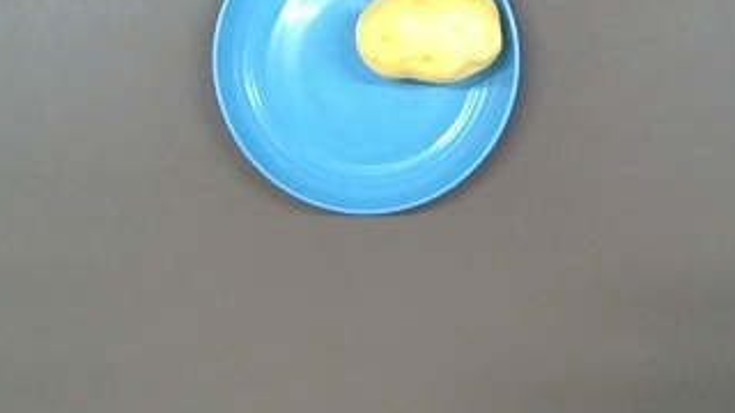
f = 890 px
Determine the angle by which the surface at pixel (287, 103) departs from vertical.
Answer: 83 degrees.
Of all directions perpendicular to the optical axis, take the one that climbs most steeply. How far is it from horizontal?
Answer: 8 degrees.
